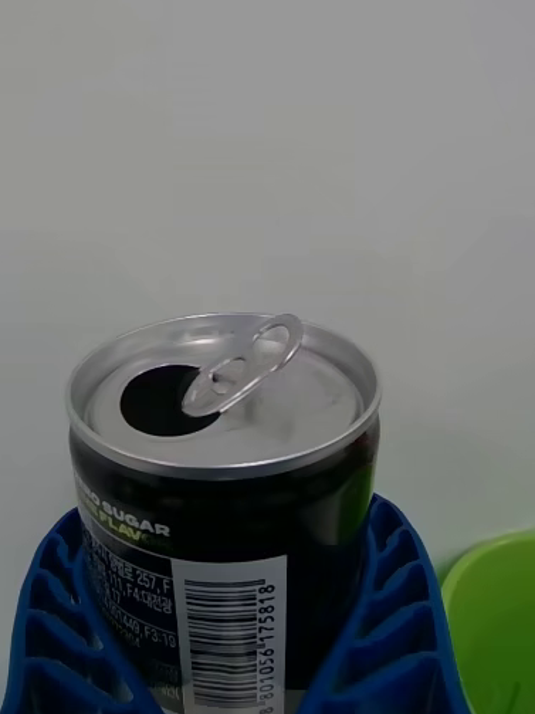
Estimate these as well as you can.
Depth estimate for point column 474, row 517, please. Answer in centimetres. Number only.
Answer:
28.9
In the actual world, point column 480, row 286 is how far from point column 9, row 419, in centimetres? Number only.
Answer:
18.8
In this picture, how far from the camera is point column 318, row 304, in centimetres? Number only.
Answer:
21.0
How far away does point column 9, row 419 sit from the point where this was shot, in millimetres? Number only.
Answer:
189
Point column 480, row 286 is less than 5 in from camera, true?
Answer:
no
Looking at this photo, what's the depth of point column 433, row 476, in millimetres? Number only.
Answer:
266
